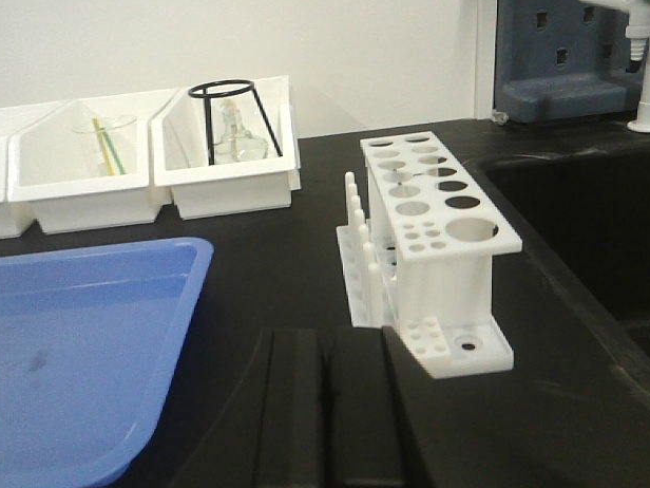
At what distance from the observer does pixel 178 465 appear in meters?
0.308

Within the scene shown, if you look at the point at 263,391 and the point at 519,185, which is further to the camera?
the point at 519,185

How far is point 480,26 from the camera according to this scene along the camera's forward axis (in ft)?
2.561

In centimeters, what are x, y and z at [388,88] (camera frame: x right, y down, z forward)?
(10.2, -24.8, 82.4)

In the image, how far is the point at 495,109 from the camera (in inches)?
32.37

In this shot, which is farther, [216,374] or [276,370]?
[216,374]

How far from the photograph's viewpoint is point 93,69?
79.0 cm

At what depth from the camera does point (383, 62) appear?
80.6cm

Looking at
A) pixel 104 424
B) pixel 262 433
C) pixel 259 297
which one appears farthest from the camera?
pixel 259 297

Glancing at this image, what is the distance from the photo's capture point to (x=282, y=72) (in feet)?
2.640

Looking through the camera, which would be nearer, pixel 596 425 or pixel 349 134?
pixel 596 425

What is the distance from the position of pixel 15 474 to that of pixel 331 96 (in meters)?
0.677

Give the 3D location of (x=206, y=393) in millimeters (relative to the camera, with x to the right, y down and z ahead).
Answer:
(-80, 101, 356)

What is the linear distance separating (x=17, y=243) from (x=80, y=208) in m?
0.086

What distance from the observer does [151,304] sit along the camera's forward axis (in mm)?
460

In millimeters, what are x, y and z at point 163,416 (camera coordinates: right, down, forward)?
(-104, 111, 343)

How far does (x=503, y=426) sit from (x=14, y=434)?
307 mm

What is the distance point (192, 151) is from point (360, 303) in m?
0.396

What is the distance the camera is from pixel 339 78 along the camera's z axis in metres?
0.813

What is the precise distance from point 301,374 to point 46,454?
30.2cm

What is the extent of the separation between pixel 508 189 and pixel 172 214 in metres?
0.424

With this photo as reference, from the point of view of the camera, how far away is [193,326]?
0.426 m

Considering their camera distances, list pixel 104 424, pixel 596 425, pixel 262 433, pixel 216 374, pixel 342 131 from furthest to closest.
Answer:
pixel 342 131 > pixel 216 374 > pixel 104 424 > pixel 596 425 > pixel 262 433
